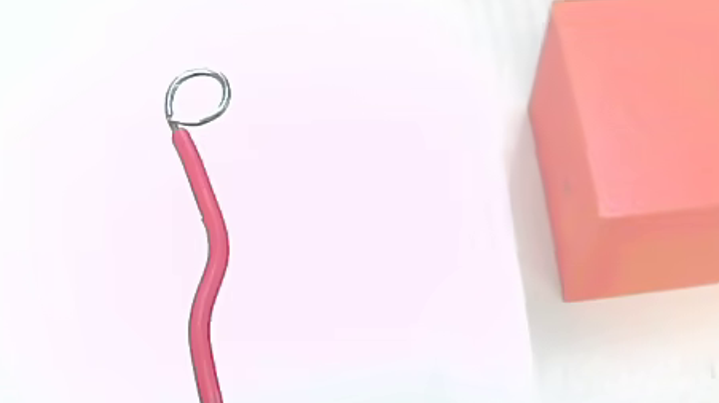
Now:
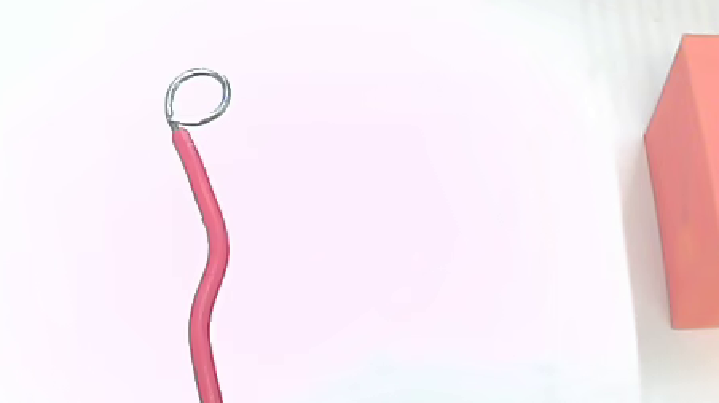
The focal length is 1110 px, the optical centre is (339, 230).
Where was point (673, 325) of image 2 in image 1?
[564, 298]
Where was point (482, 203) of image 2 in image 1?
[362, 187]
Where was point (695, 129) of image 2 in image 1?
[568, 96]
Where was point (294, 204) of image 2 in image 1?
[175, 201]
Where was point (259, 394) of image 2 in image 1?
[148, 392]
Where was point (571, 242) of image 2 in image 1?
[456, 221]
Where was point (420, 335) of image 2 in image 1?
[304, 324]
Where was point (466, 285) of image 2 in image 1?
[349, 271]
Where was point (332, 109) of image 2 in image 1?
[210, 104]
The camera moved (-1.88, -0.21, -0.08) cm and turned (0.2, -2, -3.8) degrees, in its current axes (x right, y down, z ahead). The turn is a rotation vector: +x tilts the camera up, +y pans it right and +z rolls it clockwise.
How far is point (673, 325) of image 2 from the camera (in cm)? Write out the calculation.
Match in image 1: (564, 298)
Lens distortion: too large to triangulate
Depth ≈ 24.5 cm
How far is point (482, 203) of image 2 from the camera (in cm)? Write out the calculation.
Match in image 1: (362, 187)
Lens distortion: small
Without the rotation = (362, 187) rotated by (-0.2, 2, 3.8) degrees = (403, 194)
Disparity in x = 403 - 482 = -79 px
Pixels from centre = 403 - 339 = 64 px
Depth = (focal length · move right - pixels from centre · move ahead) / disparity = (1110 · (-1.88) - 64 · (-0.08)) / (-79) = (-2086.8 - (-5.12)) / (-79) = -2081.68 / (-79) = 26.4 cm
